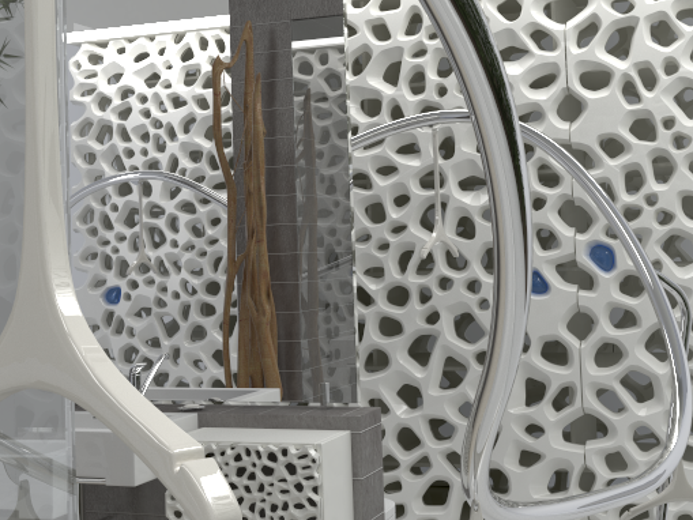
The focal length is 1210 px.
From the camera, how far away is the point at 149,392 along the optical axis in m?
3.93

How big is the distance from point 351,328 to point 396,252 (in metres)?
2.35

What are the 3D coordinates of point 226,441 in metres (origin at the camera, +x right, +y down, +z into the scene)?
(-0.34, 0.51, 3.44)

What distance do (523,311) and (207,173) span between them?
81.6 inches

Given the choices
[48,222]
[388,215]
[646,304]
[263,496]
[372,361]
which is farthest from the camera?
[372,361]

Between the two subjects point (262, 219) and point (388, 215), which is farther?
point (388, 215)

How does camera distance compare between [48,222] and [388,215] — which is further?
[388,215]

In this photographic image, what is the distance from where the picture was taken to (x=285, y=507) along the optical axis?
364 centimetres

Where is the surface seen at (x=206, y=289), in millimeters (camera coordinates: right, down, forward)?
(-448, 92, 3858)

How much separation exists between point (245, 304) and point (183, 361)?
289 mm

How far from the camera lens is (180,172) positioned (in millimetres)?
3883

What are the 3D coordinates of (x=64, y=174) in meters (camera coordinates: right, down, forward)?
(-0.50, -0.15, 2.13)

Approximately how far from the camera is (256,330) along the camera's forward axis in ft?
12.5

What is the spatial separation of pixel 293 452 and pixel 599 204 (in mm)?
1849

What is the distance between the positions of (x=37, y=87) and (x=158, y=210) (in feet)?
10.2

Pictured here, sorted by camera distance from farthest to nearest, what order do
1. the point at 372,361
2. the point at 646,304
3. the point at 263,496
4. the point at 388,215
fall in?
the point at 372,361 > the point at 388,215 > the point at 646,304 > the point at 263,496

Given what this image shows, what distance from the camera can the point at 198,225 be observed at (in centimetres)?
386

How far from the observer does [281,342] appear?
3773 mm

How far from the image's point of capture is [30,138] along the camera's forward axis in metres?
0.85

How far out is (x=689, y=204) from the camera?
6614 millimetres

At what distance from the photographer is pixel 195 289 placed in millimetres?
3871

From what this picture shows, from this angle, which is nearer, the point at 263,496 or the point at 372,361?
the point at 263,496

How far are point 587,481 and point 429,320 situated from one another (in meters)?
1.36
